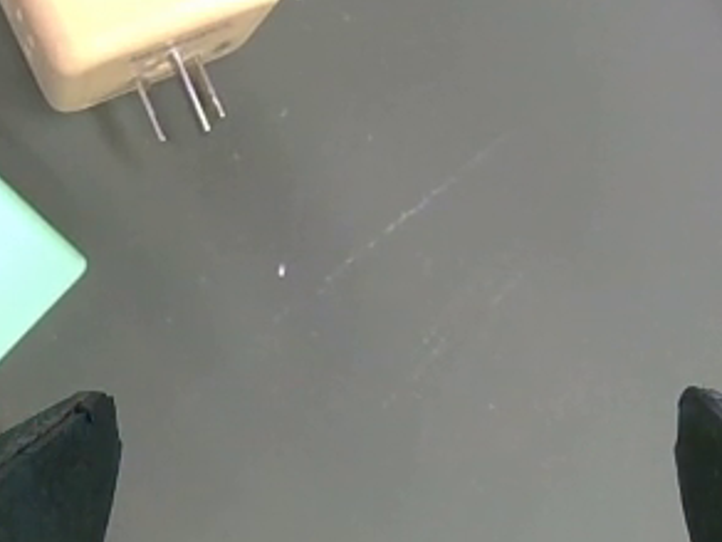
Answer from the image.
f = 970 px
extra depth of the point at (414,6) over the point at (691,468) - 0.158 metres
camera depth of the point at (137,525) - 0.263 metres
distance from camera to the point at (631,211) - 0.319 metres
